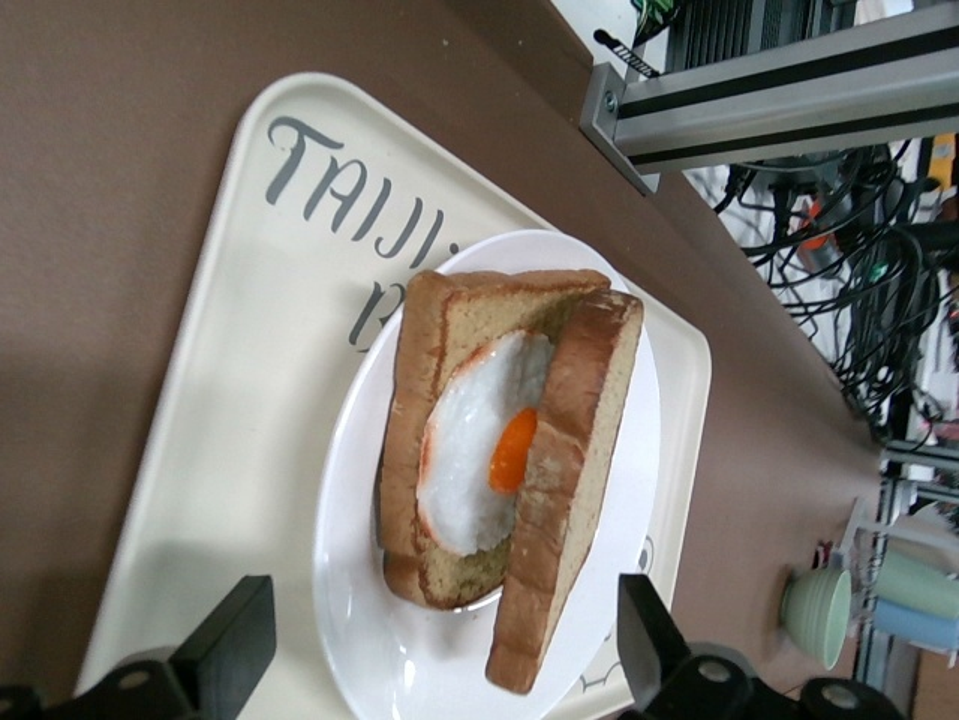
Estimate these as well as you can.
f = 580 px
> How far do the fingertips need to slide left or right to match up with the plate @ (376, 632)?
left 3.0 cm
> Along the hand's own axes, what displacement gets it to the egg slice @ (480, 452)?
right 0.9 cm / up 2.8 cm / forward 4.3 cm
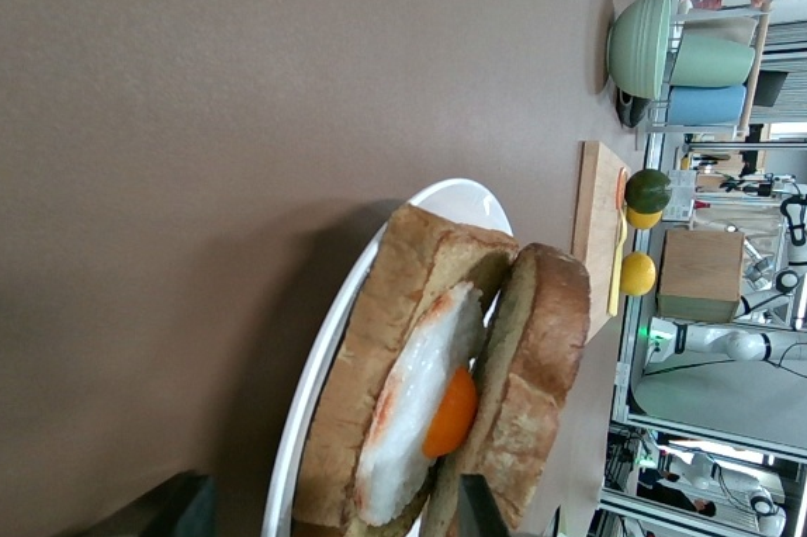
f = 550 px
> How far do the fingertips need to slide left or right to match up with the fried egg @ (432, 397)?
right 3.0 cm
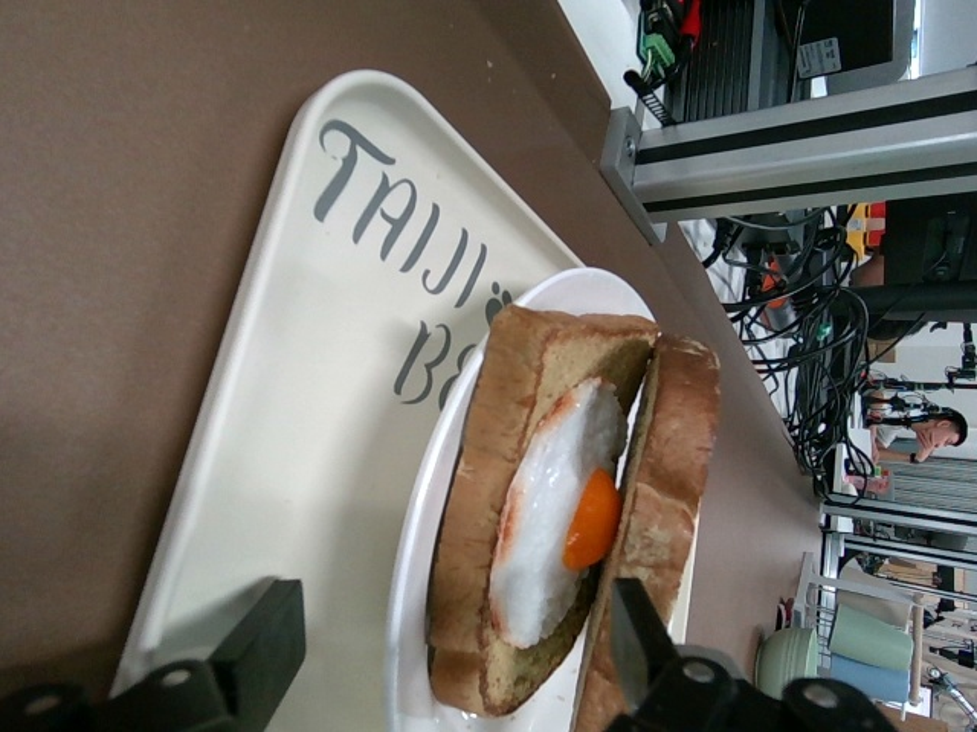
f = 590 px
> How far do the fingertips need to slide left or right to match up with the fried egg @ (557, 526)?
right 2.9 cm
